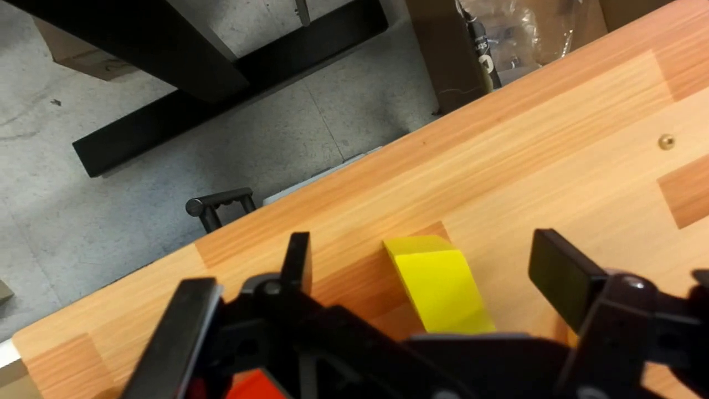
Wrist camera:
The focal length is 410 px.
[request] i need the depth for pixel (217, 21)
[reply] 75.8 centimetres
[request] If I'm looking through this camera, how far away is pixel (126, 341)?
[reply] 21.0 centimetres
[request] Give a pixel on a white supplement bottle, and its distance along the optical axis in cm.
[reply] No white supplement bottle in view, so I can't say.
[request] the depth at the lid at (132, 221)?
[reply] I'd need a view that shows the lid, and this one doesn't.
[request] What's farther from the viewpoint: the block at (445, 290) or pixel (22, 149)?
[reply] pixel (22, 149)
